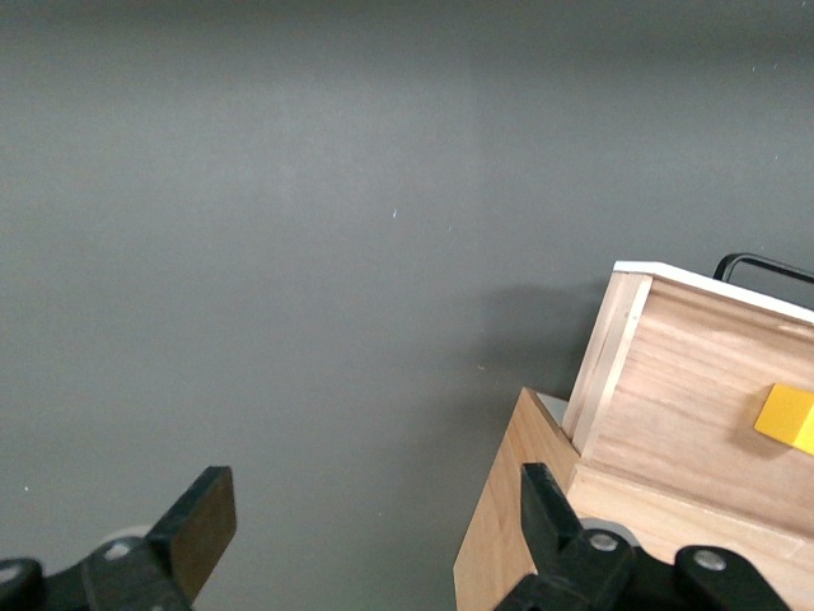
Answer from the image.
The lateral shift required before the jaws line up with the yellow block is 34.5 cm to the right.
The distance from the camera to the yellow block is 43.5 cm.
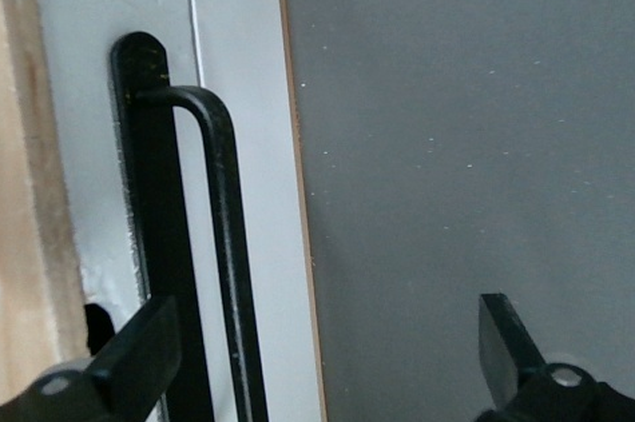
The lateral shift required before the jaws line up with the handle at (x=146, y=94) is 7.0 cm to the left.
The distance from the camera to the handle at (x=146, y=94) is 19.2 cm.
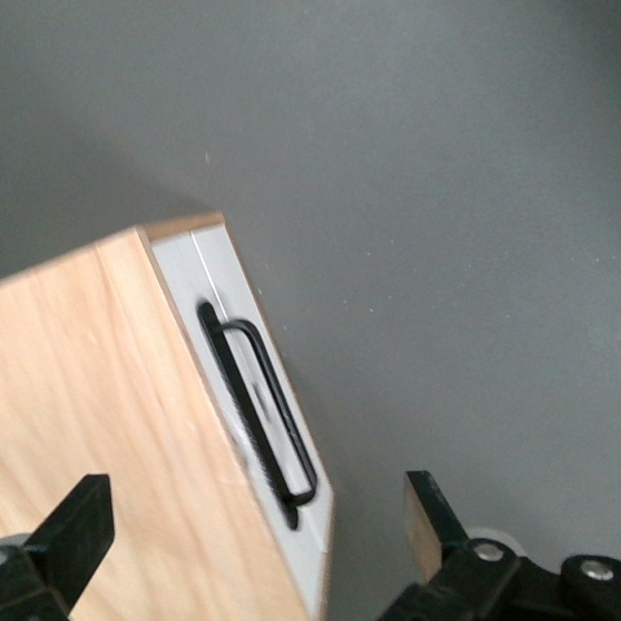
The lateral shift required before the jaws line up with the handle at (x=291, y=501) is 1.0 cm to the right.
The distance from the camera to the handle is 42.1 cm.
